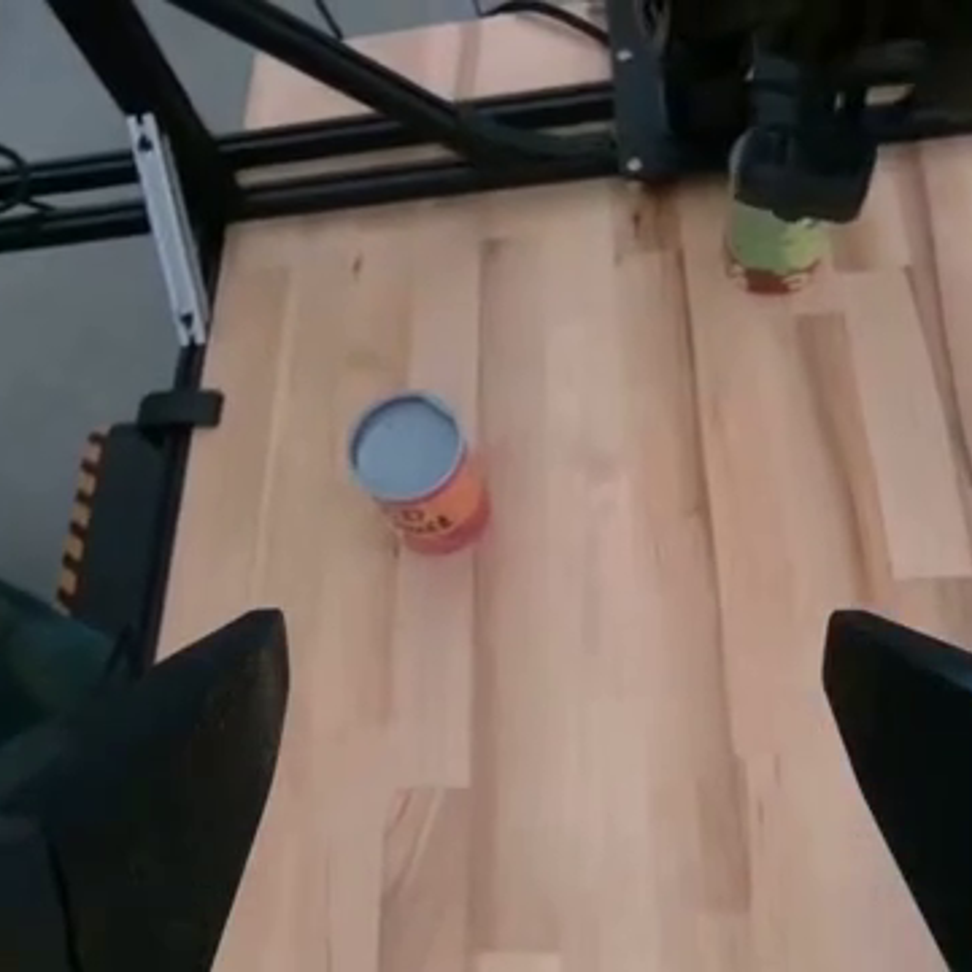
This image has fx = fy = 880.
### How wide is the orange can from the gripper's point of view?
55 mm

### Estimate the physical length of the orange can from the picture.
96 mm

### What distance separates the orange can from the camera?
461 mm

